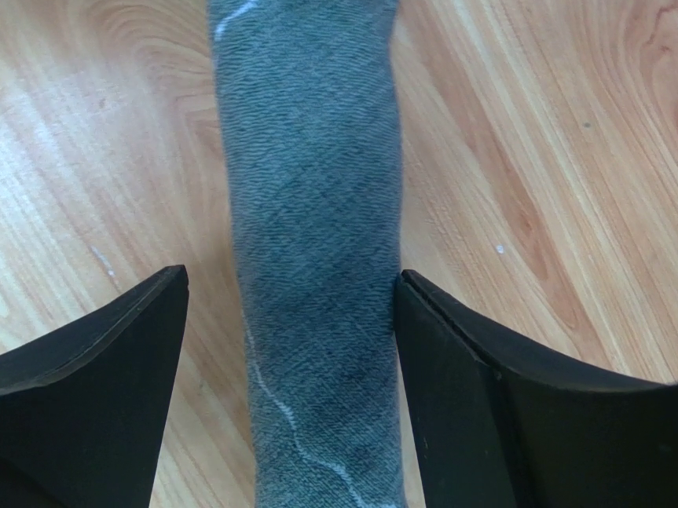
(1) Estimate the straight-line distance from the gripper tips to the napkin at pixel <312, 179>. A rough figure will do. Don't use digits.
Solution: thirty-one millimetres
